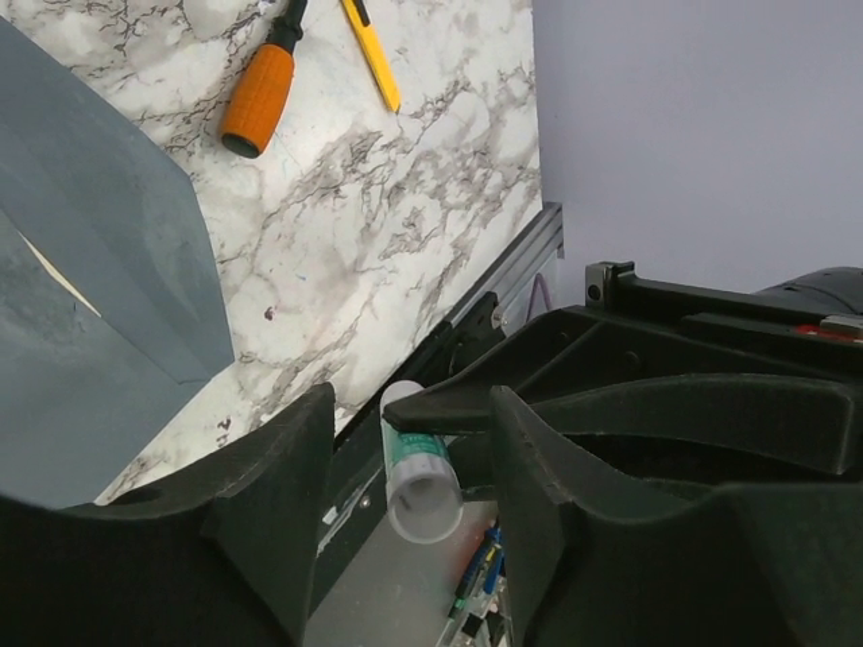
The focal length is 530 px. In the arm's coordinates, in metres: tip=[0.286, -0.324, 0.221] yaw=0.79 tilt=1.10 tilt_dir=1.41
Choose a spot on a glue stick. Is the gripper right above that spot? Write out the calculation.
Glue stick: at (421, 492)
Going straight down, the gripper lands at: (66, 296)
Gap right in the image ≈ -0.014 m, ignoring height (the point only appears right of the landing spot because of the viewpoint)
Gap up in the image ≈ -0.018 m
Image right, in the arm's axes = (cos(yaw), sin(yaw)) = (cos(0.79), sin(0.79)) = (0.704, 0.710)
Image up, in the arm's axes = (-sin(yaw), cos(yaw)) = (-0.710, 0.704)
Move = gap right × image right + gap up × image up = -0.014 × (0.704, 0.710) + (-0.018) × (-0.710, 0.704) = (0.003, -0.023) m
New position = tip + move = (0.286, -0.324) + (0.003, -0.023) = (0.289, -0.347) m
Distance to move = √(0.003² + (-0.023)²) = 0.023 m
Lined up (within 0.02 m)? 0.023 ≥ 0.02, so no
